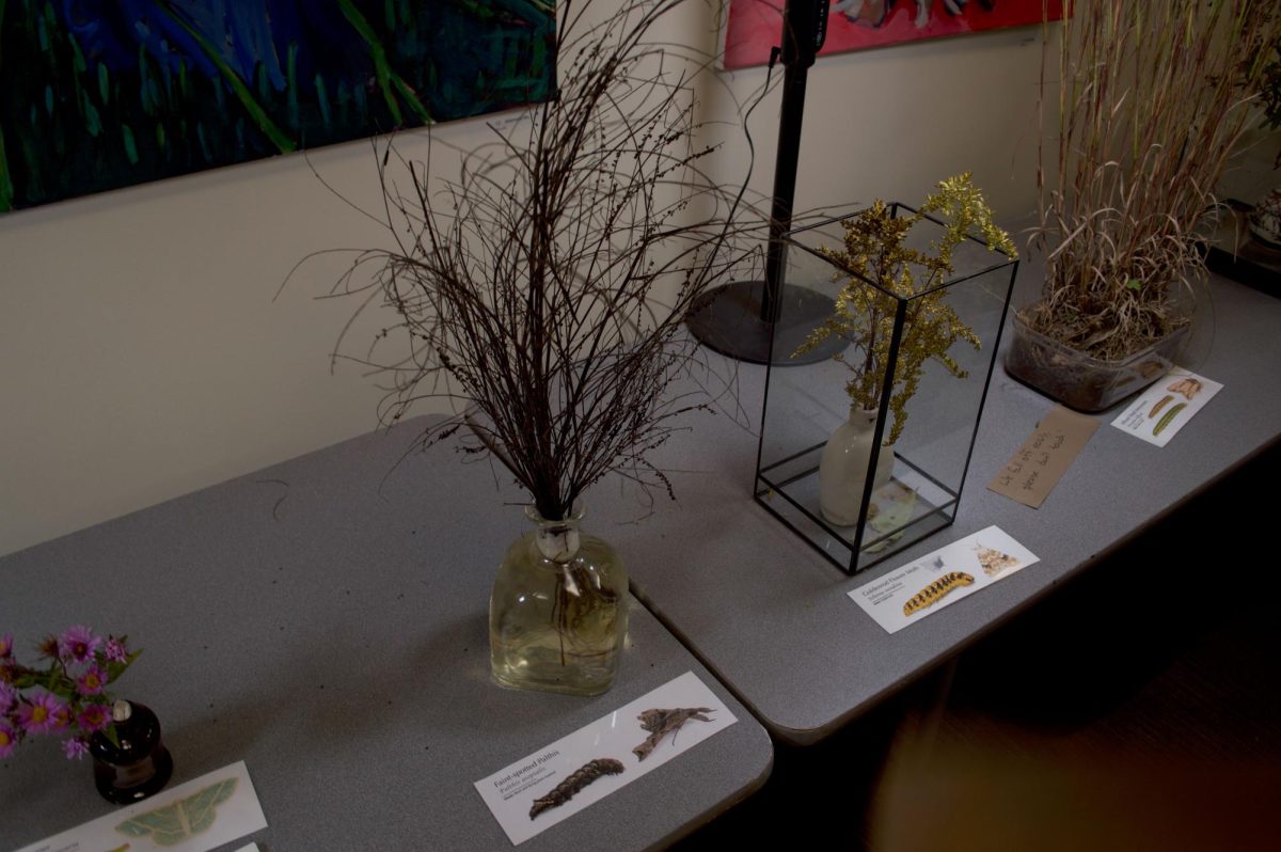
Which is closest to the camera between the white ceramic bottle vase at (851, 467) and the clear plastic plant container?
white ceramic bottle vase

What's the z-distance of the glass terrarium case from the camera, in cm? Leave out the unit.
154

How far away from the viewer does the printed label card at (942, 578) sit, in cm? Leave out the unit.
162

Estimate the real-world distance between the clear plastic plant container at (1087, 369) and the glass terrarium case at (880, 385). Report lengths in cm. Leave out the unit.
47

